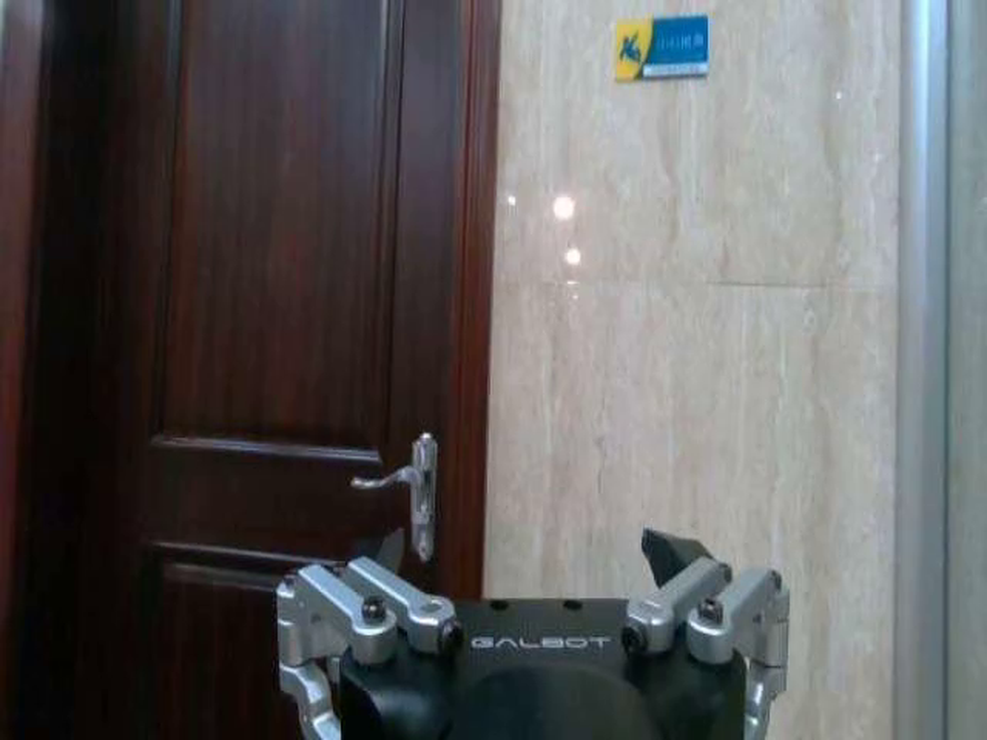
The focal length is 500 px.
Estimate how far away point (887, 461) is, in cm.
60.2
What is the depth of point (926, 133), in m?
0.59
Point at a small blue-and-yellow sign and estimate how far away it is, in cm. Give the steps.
Position in the image: (659, 47)
Endpoints: (615, 51), (708, 45)
Apparent size = √((708 - 615)² + (51 - 45)²) = 93 px
Actual size ≈ 12.0 cm
Depth = focal length · actual size / apparent size = 500 · 12.0 / 93 = 64.5 cm
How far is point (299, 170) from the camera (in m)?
0.86
